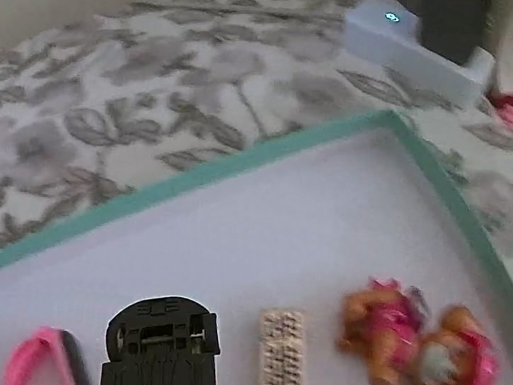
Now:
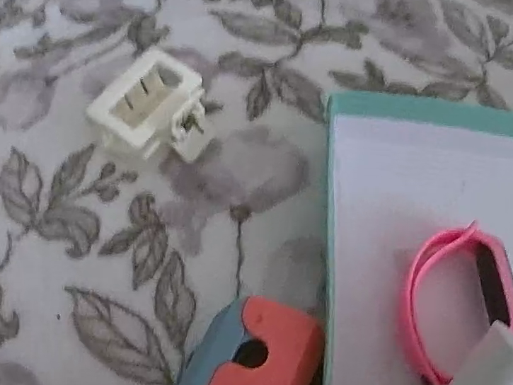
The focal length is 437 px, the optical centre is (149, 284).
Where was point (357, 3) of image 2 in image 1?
[5, 159]
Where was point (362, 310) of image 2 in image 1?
out of view
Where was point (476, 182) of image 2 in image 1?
[72, 282]
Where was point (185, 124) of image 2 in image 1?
out of view
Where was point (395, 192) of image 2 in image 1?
[13, 320]
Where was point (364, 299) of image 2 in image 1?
out of view
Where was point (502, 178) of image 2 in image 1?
[96, 266]
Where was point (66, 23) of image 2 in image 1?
out of view
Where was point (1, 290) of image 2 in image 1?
out of view
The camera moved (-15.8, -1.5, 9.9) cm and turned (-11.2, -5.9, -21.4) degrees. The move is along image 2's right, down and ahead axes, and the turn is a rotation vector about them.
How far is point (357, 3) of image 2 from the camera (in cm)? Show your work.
In image 1: (5, 159)
Lens distortion: too large to triangulate
Estimated depth ≈ 20.8 cm
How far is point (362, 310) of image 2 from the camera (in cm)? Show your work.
In image 1: out of view, so can't triangulate
Estimated depth ≈ 15.4 cm
